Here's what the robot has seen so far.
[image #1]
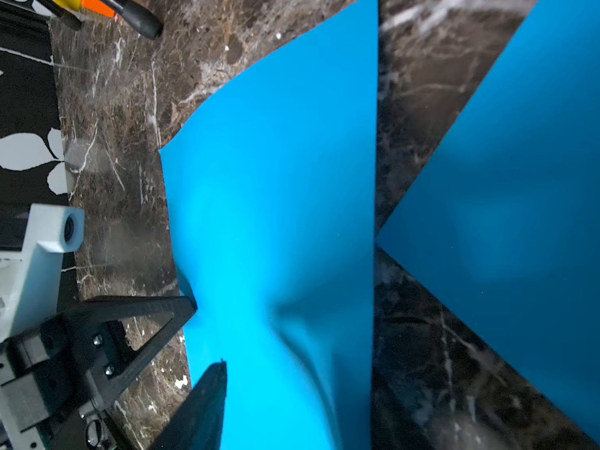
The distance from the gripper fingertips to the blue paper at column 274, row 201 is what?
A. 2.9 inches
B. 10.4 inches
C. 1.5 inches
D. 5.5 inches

A.

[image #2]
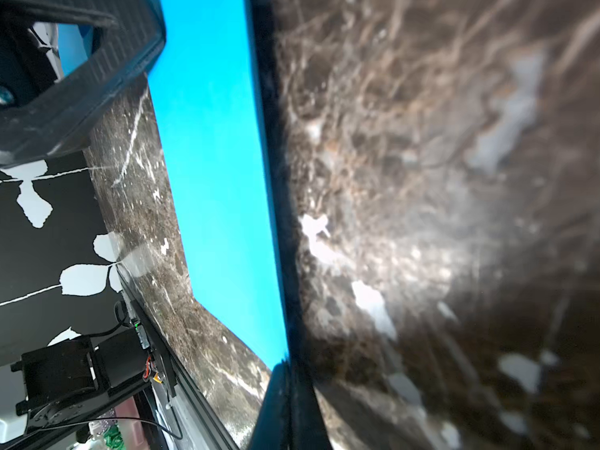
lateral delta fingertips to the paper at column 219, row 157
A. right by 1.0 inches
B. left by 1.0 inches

B.

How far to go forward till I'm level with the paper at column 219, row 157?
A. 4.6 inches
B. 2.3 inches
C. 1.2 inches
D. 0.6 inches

C.

